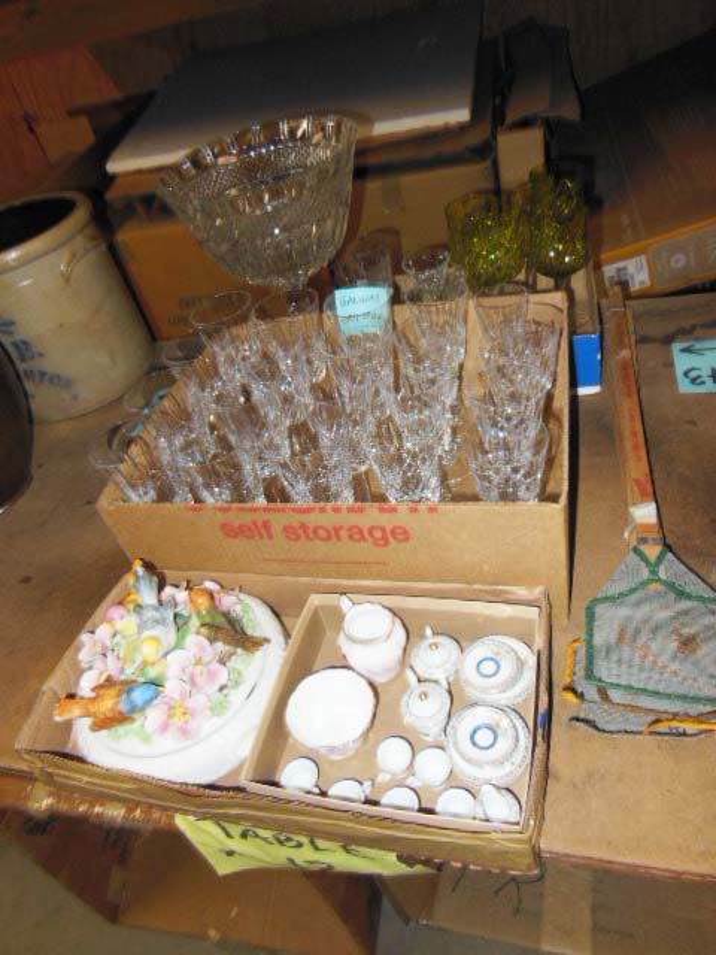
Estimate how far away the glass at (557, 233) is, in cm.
96.2
